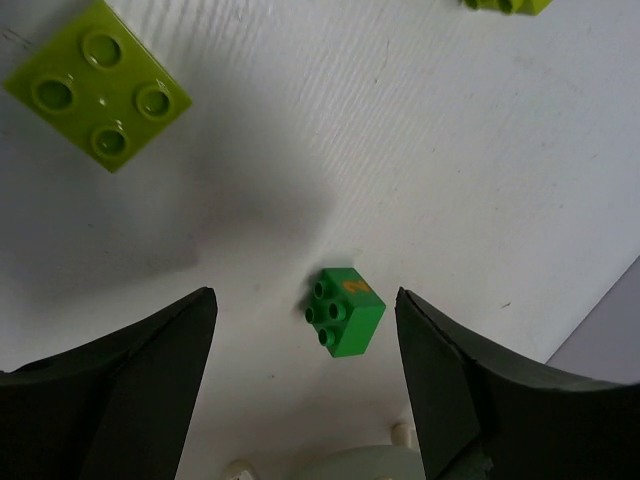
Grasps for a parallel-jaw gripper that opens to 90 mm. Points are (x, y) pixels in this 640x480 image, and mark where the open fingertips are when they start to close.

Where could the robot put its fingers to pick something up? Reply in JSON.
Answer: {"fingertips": [[314, 347], [357, 248]]}

